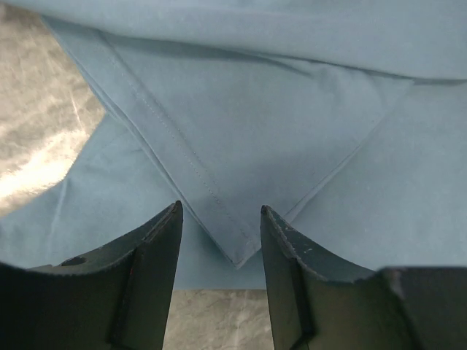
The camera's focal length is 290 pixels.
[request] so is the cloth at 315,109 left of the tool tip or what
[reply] no
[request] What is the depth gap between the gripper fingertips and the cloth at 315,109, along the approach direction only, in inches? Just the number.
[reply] 3.8
